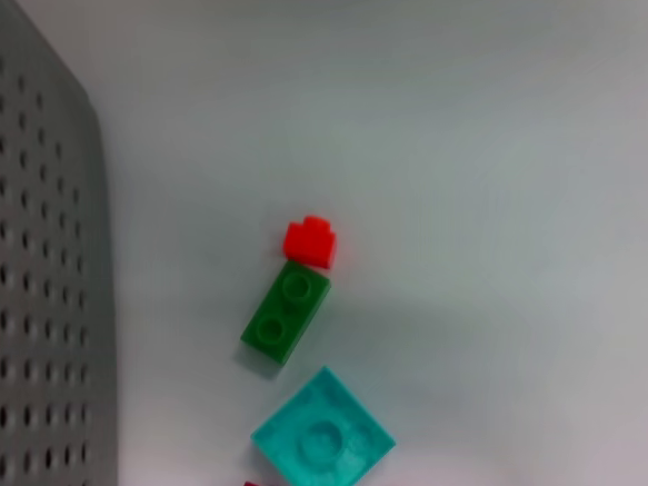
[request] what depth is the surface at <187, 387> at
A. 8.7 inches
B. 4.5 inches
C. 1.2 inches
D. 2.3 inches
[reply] A.
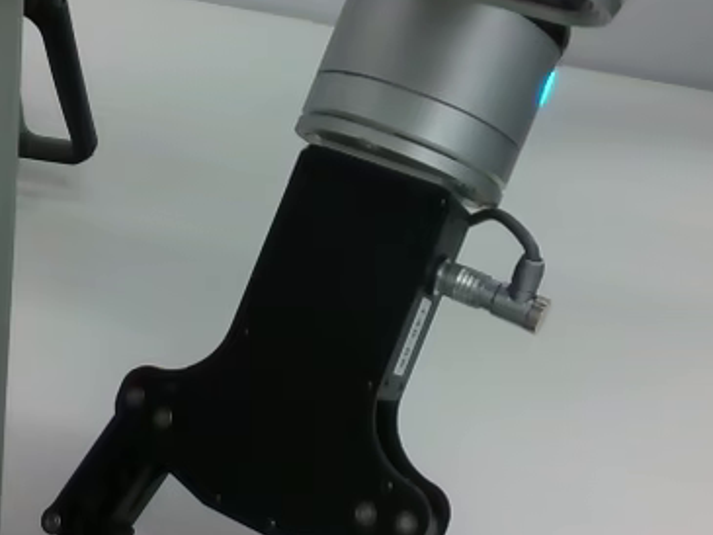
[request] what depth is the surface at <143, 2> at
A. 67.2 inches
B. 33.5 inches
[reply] B.
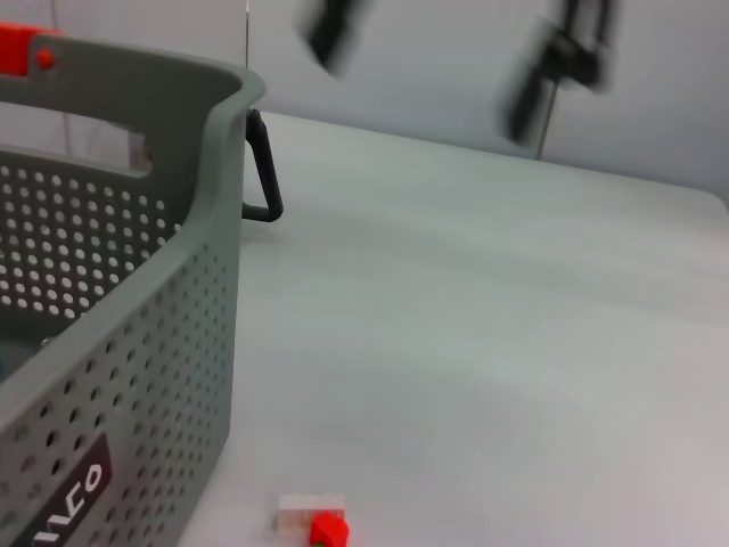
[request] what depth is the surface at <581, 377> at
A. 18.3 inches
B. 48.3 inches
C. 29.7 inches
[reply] A.
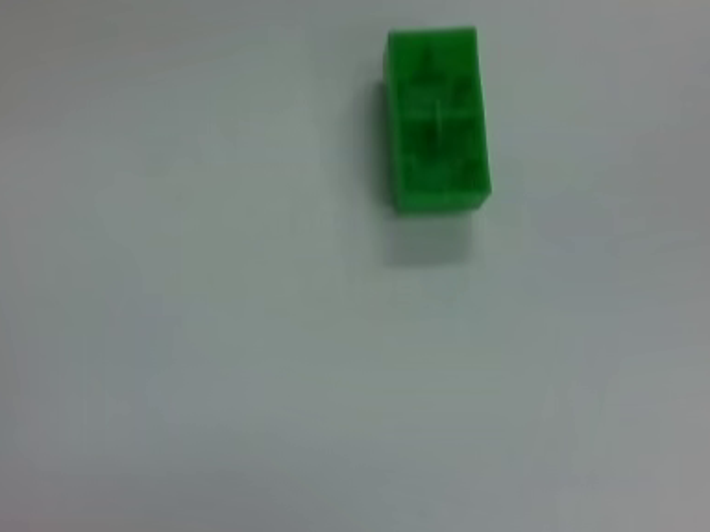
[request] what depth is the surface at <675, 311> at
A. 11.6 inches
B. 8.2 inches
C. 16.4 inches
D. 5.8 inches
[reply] B.
